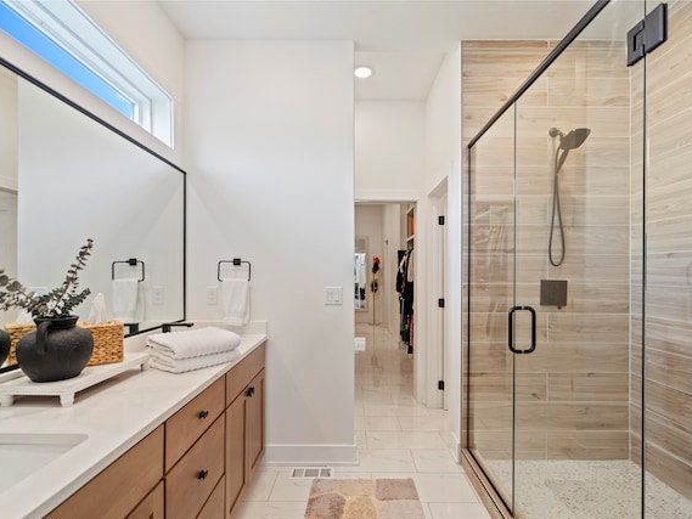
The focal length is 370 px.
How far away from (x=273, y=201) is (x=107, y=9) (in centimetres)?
125

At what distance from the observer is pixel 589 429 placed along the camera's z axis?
202cm

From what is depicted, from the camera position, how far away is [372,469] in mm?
2372

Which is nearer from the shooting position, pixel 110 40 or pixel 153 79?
pixel 110 40

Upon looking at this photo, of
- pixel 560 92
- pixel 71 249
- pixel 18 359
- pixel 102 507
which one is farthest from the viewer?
pixel 560 92

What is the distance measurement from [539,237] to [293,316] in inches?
62.5

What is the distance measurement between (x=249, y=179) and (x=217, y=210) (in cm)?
31

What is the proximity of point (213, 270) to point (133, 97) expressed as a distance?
1.11m

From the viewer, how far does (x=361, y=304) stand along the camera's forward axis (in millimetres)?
8580

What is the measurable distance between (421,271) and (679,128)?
2.06 m

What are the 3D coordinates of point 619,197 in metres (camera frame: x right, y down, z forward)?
(1.40, -0.32, 1.86)

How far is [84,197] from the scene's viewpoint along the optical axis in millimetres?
1620

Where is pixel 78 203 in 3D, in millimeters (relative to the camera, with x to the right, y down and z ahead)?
(-1136, -238, 1583)

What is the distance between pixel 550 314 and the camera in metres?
2.04

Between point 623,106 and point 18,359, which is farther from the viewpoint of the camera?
point 623,106

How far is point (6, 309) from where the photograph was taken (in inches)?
49.1

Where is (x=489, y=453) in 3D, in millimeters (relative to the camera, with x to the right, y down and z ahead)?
(885, 1199, 2245)

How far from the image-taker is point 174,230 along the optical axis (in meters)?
2.36

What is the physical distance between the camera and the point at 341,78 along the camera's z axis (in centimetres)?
249

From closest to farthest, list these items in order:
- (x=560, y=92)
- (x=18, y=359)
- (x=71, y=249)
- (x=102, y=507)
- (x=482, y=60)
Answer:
(x=102, y=507) → (x=18, y=359) → (x=71, y=249) → (x=560, y=92) → (x=482, y=60)

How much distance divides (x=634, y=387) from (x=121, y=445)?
2324 mm

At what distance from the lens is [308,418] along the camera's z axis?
2.47 meters

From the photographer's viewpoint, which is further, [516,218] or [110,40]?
[516,218]
